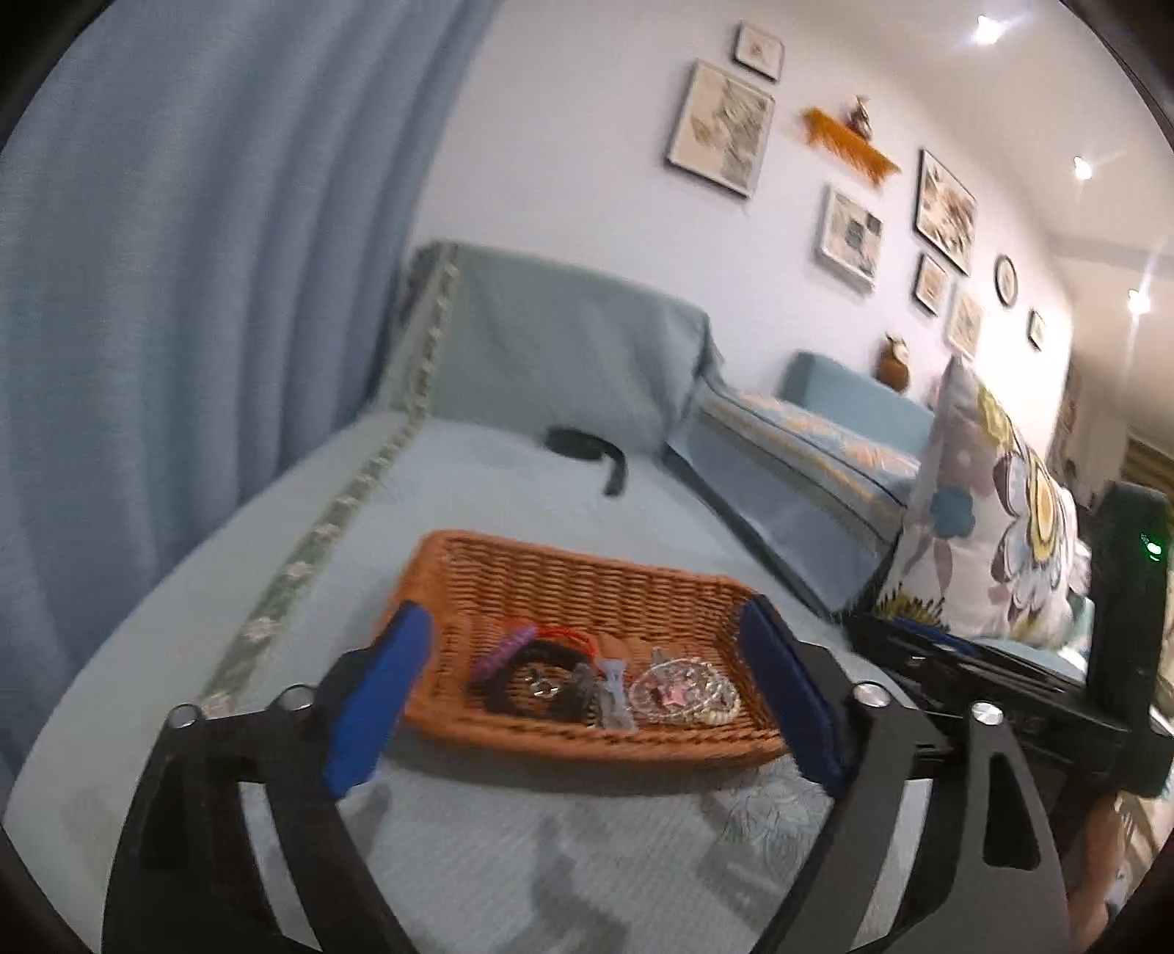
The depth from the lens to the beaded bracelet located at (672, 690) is 28 cm.
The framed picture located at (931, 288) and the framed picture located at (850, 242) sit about 52 cm from each other.
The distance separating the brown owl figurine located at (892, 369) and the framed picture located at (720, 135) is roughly 106 cm.
